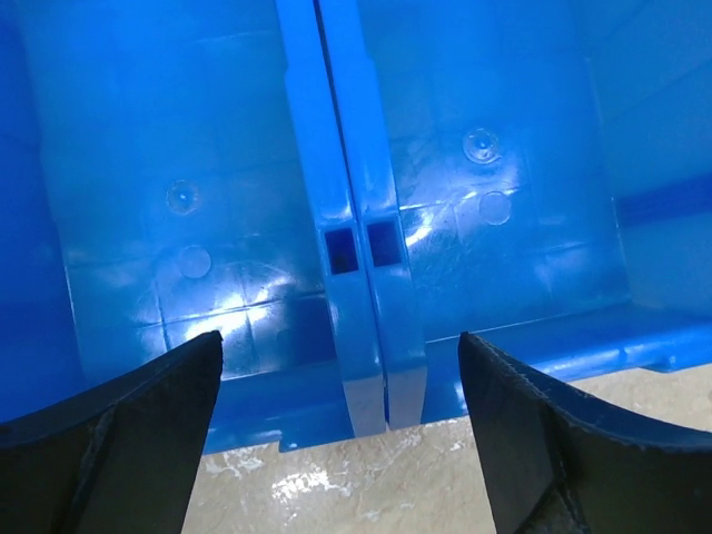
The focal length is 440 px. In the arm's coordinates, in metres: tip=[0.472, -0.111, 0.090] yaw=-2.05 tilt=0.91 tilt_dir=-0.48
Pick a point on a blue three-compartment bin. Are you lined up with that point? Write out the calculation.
Blue three-compartment bin: at (339, 184)
Going straight down, the gripper lands at: (339, 342)
Error right in the picture: about 0.002 m
Error up in the picture: about 0.043 m
Picture right, in the arm's axes = (cos(yaw), sin(yaw)) = (cos(-2.05), sin(-2.05)) = (-0.461, -0.887)
Picture up, in the arm's axes = (-sin(yaw), cos(yaw)) = (0.887, -0.461)
Move = error right * picture right + error up * picture up = 0.002 * (-0.461, -0.887) + 0.043 * (0.887, -0.461) = (0.037, -0.022) m
Target = tip + move = (0.472, -0.111) + (0.037, -0.022) = (0.509, -0.133) m
Length of the move = sqrt(0.037^2 + (-0.022)^2) = 0.043 m
Lined up (within 0.02 m)? 0.043 >= 0.02, so no
